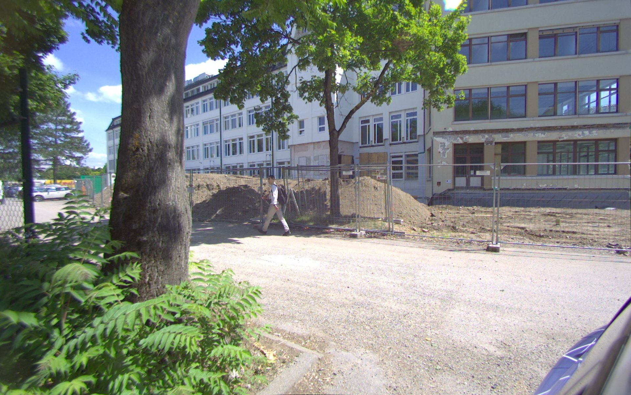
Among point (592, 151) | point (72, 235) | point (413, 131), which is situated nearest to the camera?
point (72, 235)

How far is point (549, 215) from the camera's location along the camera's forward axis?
14895 millimetres

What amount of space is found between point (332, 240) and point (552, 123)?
77.6 ft

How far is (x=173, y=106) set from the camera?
2.49 metres

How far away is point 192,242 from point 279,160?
37.9 metres

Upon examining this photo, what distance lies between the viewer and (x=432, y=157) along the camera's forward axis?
89.0ft

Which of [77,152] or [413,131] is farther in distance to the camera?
[77,152]

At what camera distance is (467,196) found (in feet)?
83.5

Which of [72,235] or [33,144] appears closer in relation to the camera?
[72,235]

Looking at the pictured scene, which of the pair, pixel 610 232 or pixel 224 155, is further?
pixel 224 155

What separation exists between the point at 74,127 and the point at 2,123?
65.2 m

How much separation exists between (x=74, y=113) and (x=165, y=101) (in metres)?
67.9

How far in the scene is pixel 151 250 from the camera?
24.2ft

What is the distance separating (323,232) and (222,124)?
49036 mm

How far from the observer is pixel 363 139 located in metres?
39.0

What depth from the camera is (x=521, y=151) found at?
81.0 ft

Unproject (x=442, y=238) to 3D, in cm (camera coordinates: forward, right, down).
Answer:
(908, 367, 119)

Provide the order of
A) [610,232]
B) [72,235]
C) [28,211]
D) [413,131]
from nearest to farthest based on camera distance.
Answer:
1. [72,235]
2. [28,211]
3. [610,232]
4. [413,131]

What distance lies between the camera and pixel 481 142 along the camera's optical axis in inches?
997

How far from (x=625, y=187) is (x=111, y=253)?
30991 mm

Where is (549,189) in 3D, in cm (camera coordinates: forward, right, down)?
(2417, 1767, -31)

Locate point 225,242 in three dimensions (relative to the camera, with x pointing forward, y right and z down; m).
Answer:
(8.34, -2.19, 1.19)

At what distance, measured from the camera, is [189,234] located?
9.69 m
